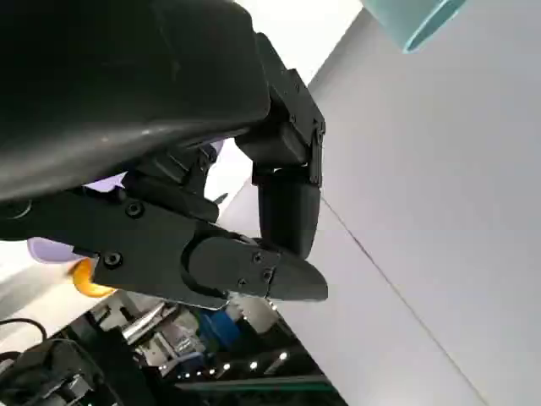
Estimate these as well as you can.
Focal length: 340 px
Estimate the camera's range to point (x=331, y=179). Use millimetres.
542 mm
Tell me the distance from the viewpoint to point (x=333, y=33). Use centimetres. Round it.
40 cm
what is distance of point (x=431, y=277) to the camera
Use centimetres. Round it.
50 cm
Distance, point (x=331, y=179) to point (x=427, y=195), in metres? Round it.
0.15 m
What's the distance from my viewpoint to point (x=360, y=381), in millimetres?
705 mm
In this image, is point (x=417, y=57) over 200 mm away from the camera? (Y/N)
Y
